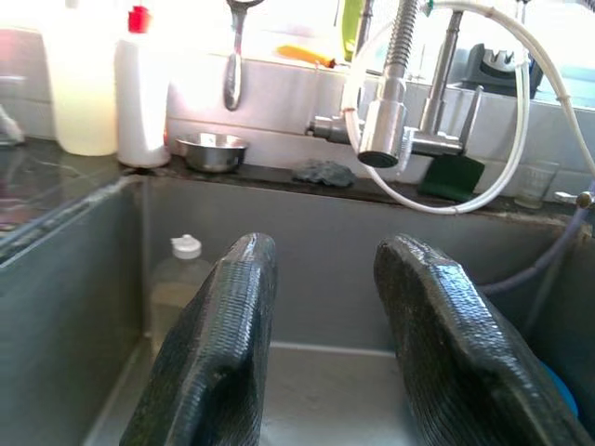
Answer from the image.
I'd like to know the width of the white cap located at (187, 246).
=> 2.8 cm
What's the camera depth reading for the bottle located at (178, 278)?
=> 40.3 cm
